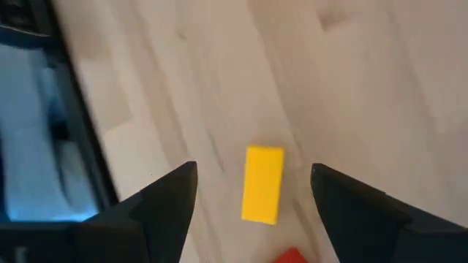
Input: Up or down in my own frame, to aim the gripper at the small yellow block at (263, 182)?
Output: Down
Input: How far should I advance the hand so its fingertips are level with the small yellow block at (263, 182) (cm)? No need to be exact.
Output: 7 centimetres
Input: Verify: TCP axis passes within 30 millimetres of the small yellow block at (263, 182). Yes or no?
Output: No
